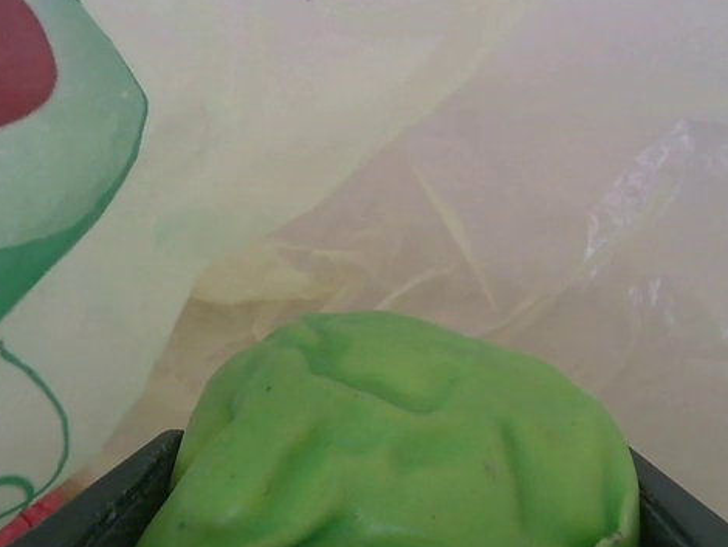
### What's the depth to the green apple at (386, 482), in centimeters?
Approximately 7.1cm.

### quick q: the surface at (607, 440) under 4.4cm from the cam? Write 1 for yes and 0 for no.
0

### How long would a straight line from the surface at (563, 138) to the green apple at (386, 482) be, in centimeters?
The distance is about 17.4cm.

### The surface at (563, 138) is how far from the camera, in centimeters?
Somewhere near 21.4cm.

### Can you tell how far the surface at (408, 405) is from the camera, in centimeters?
That's 7.8cm.

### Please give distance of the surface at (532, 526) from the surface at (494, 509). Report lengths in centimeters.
Straight line: 0.5cm.

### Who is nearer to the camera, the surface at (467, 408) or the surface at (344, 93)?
The surface at (467, 408) is closest.

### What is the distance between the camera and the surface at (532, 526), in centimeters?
It's about 7.1cm away.

